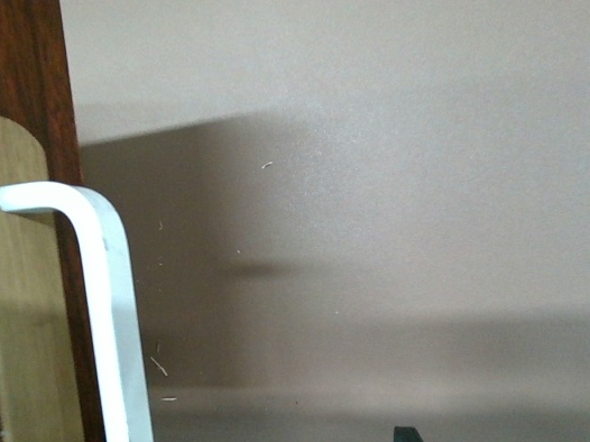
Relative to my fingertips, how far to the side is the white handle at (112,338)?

Left: 4 cm

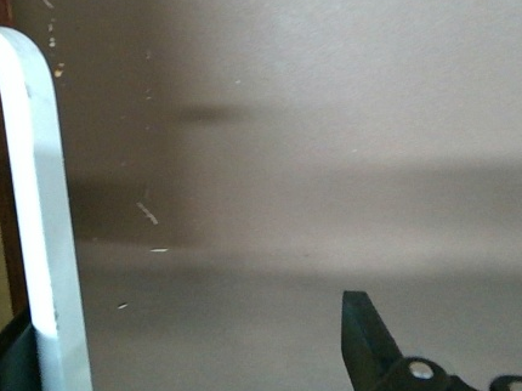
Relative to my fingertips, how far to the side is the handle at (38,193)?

Left: 4 cm

